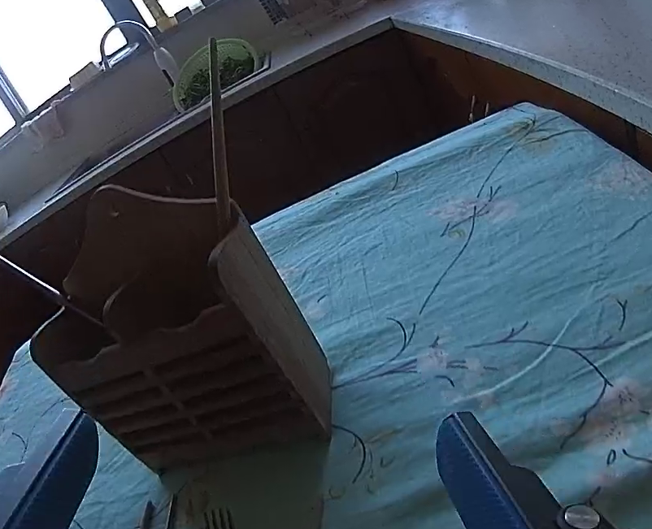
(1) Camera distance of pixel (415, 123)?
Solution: 1.314 m
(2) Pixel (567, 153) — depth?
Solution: 0.422 m
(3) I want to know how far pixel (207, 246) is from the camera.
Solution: 0.287 m
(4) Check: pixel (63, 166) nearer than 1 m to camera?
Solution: No
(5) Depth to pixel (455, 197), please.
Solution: 0.452 m
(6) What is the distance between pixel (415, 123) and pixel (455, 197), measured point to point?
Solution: 0.928 m
